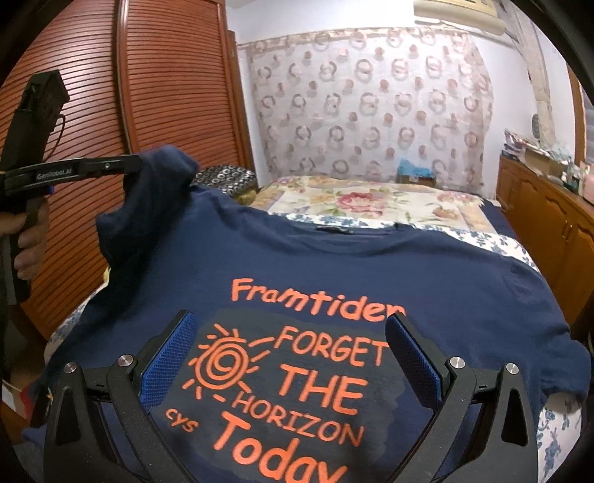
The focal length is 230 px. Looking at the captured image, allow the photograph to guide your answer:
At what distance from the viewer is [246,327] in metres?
0.211

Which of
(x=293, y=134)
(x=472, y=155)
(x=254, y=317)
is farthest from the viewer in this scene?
(x=293, y=134)

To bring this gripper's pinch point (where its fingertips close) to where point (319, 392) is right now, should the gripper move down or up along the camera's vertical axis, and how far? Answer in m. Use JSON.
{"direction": "down", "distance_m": 0.071}

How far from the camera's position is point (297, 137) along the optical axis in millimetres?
2031

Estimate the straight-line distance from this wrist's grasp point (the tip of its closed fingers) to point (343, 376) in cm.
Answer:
7.8

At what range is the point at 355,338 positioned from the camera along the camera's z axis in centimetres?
18.2

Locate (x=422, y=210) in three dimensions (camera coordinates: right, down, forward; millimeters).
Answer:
(653, -177, 989)

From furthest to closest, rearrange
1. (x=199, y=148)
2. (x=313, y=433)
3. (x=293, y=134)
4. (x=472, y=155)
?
(x=293, y=134), (x=472, y=155), (x=199, y=148), (x=313, y=433)

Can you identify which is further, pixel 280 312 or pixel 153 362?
pixel 280 312

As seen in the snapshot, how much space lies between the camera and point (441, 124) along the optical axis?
4.701ft

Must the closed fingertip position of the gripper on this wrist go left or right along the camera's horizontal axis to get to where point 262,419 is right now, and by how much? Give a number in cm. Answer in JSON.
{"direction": "left", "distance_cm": 2.1}

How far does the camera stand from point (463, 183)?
1.569 meters

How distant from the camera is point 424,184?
1.543m

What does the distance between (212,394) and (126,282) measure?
19.2 cm

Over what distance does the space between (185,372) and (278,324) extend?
101mm

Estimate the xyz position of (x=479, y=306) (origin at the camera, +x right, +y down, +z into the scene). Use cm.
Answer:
(19.9, 6.2, 17.3)

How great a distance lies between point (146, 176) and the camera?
21.0cm

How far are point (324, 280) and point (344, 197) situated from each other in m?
1.051

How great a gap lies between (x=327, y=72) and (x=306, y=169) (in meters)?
0.994

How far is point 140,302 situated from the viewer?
9.32 inches

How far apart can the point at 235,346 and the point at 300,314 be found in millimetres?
70

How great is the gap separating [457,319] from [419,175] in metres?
1.838

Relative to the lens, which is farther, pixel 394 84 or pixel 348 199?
pixel 394 84

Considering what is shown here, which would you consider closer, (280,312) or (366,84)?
(280,312)

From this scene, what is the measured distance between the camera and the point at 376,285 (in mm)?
235

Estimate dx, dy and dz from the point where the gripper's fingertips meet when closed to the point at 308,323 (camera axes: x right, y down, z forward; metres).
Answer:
(0.016, 0.036, 0.077)

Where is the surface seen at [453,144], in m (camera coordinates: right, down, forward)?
(1.405, -0.879, 1.459)
